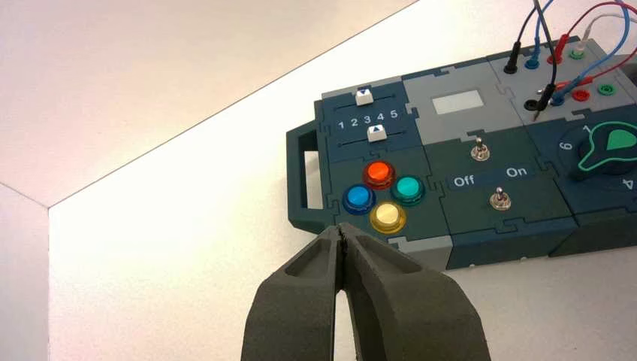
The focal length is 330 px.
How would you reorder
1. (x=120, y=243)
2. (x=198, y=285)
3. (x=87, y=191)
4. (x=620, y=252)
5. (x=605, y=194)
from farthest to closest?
(x=87, y=191), (x=120, y=243), (x=198, y=285), (x=620, y=252), (x=605, y=194)

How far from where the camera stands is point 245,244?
429 millimetres

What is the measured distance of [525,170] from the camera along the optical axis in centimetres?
29.9

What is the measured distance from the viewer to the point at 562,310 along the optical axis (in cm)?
31.1

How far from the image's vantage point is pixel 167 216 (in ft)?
1.594

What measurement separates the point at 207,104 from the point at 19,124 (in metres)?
0.262

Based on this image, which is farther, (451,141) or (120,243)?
(120,243)

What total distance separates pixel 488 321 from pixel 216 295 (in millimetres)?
306

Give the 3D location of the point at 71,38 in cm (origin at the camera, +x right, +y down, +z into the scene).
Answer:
(-31.8, -18.4, 41.7)

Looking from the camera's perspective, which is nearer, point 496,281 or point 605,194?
point 605,194

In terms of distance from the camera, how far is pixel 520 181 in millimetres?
294

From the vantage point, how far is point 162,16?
0.447 meters

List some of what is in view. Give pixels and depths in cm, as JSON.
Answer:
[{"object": "green knob", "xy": [612, 148], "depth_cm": 26.9}, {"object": "counter", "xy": [172, 248], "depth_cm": 45.4}, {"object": "box", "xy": [466, 188], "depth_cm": 30.3}]

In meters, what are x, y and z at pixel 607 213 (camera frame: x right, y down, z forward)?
(0.237, 0.027, 0.263)

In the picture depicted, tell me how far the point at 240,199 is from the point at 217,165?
0.085m

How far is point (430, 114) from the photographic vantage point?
35.6cm

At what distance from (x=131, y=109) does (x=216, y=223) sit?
241mm

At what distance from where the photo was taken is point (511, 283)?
333mm
